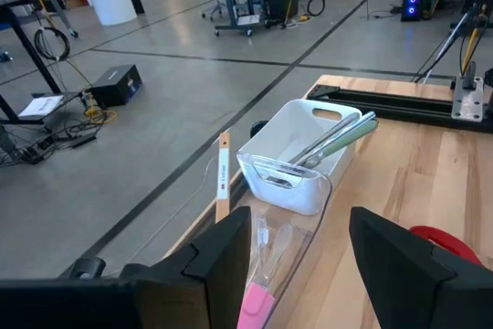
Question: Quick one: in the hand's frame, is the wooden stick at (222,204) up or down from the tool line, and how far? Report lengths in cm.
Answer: 11.1 down

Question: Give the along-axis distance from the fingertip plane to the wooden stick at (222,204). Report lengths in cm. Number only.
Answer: 23.0

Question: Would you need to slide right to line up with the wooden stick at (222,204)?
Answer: No.

